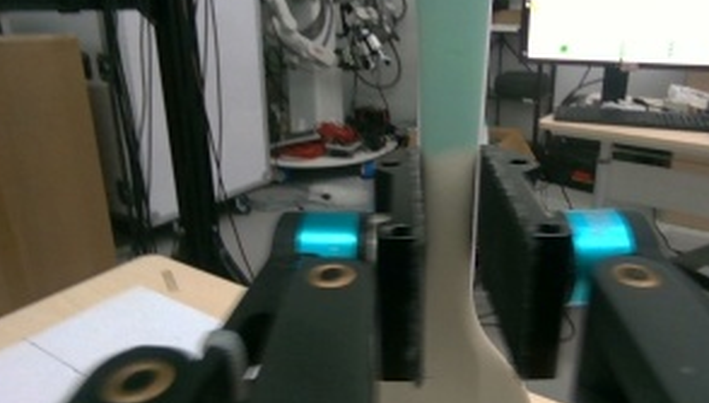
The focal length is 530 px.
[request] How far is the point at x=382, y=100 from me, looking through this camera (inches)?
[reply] Around 138.7 inches.
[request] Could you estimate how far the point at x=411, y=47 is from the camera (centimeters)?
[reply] Around 334.4 centimeters.
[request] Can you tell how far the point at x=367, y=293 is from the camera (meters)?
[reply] Around 0.066 meters.
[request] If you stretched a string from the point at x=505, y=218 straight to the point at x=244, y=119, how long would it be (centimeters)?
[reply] Around 256.1 centimeters.
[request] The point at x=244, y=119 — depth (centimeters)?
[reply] Around 255.4 centimeters.
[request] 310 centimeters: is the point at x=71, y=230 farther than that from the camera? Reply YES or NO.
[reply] NO.
